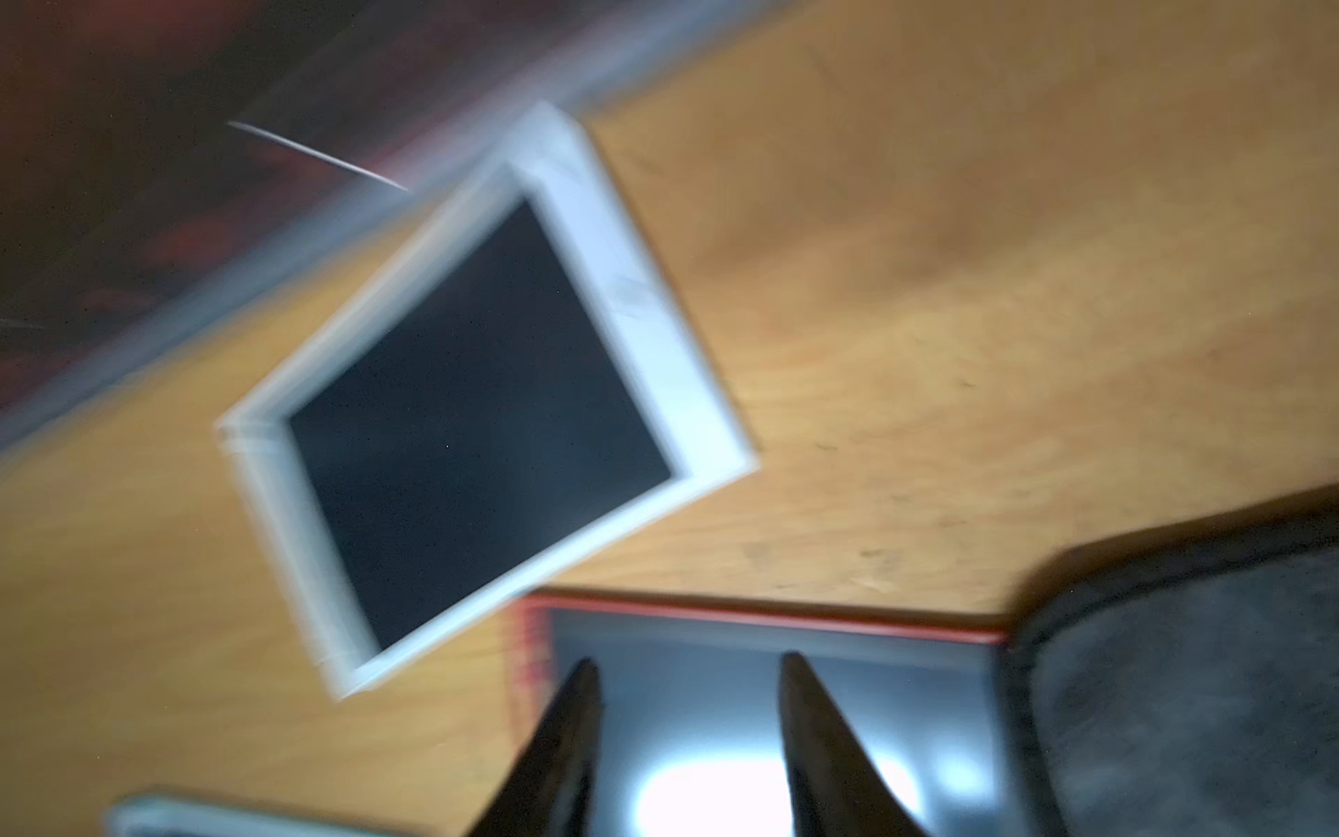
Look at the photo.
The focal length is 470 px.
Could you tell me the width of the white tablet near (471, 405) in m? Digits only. 0.162
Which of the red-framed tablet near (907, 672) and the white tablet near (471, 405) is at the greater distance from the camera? white tablet
